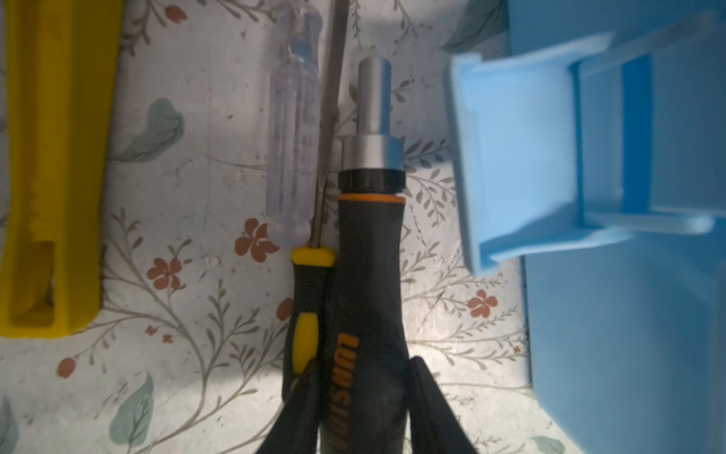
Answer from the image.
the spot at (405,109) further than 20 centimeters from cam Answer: no
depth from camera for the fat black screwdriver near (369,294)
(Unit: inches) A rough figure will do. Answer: 3 inches
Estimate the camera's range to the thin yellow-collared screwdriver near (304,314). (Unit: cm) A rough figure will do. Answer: 10 centimeters
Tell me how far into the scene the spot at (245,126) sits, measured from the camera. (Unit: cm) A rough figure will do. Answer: 9 centimeters
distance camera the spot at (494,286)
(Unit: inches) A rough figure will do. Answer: 5 inches
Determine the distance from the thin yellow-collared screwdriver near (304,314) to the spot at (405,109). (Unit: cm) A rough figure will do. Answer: 8 centimeters
